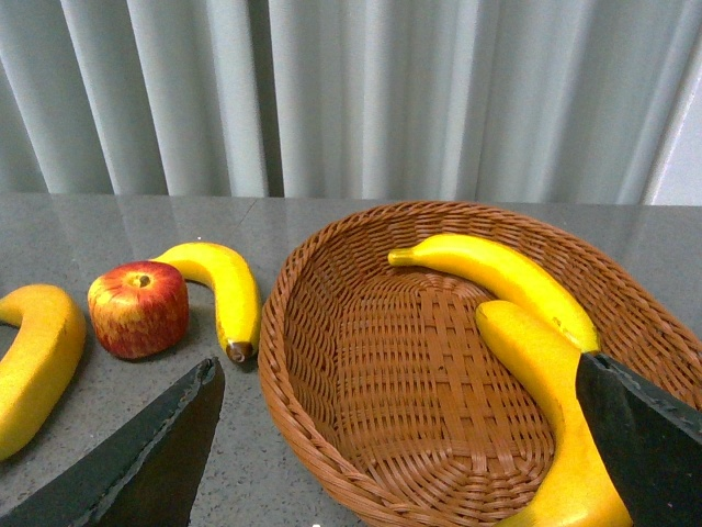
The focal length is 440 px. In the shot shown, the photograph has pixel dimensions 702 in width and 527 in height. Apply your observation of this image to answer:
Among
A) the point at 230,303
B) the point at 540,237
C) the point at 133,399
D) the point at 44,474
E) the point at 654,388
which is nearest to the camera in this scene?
the point at 654,388

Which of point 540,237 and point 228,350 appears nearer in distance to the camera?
point 228,350

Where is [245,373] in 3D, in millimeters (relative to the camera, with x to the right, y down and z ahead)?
(-79, 77, 322)

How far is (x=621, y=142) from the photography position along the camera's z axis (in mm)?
598

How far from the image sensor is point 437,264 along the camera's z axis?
1.325ft

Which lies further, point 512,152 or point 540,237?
point 512,152

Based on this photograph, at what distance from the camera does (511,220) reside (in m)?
0.404

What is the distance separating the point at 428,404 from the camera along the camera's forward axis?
281mm

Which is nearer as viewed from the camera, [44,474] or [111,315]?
[44,474]

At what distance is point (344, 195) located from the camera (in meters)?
0.680

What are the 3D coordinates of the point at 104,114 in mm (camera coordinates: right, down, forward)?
(-341, -213, 597)

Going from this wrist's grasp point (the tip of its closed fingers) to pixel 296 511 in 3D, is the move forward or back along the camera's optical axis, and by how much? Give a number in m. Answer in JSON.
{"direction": "forward", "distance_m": 0.134}

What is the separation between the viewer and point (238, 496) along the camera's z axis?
24.1cm

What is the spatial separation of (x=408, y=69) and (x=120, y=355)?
1.590 ft

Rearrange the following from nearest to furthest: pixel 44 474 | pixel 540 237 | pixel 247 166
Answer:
1. pixel 44 474
2. pixel 540 237
3. pixel 247 166

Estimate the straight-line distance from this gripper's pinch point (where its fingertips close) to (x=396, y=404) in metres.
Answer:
0.193

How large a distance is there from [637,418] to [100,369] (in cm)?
34.8

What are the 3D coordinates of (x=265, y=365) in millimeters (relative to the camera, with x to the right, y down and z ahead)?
(-47, 53, 238)

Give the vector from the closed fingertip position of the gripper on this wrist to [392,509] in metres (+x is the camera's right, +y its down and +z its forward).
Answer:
(0.007, 0.070, 0.066)

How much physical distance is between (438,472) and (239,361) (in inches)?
6.16

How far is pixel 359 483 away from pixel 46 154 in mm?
691

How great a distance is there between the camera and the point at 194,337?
0.358 meters

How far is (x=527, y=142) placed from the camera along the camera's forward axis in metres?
0.619

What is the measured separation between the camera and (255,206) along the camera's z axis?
60.6 cm

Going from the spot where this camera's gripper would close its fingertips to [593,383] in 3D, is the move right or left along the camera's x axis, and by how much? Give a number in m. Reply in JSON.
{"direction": "right", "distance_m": 0.045}

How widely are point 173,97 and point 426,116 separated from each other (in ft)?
1.144

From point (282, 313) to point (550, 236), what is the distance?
245 mm
